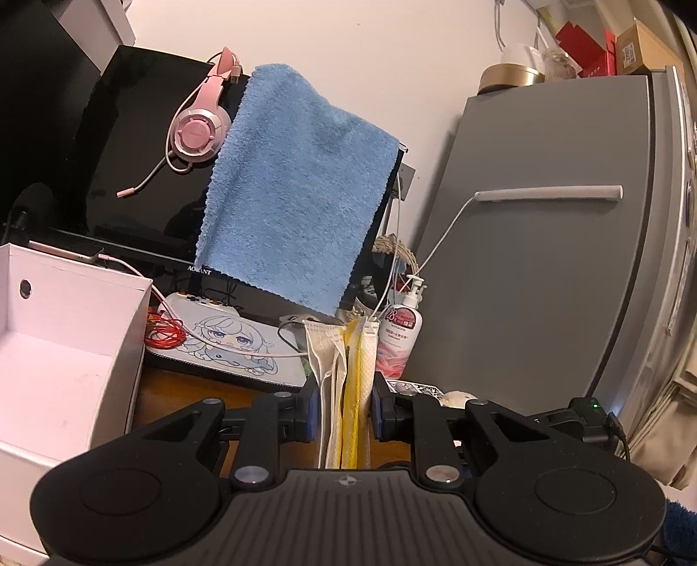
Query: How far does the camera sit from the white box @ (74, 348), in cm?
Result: 28.2 centimetres
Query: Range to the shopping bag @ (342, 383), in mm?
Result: 123 millimetres
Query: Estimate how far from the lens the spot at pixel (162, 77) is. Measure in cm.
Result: 37.3 centimetres
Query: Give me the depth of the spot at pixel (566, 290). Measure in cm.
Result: 40.1 centimetres
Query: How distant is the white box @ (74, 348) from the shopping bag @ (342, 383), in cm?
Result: 36.1 centimetres
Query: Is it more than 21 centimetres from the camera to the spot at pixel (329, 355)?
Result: no
